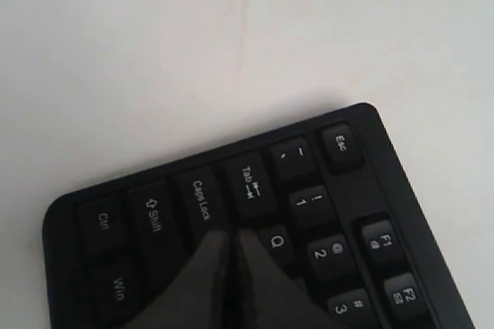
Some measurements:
jaw tips to the Tab key at (251, 182) forward along the tool axis - 5cm
side offset from the fingertips to the Tab key at (251, 182) - 1cm to the right
the keyboard at (358, 234) left or right of hand - right
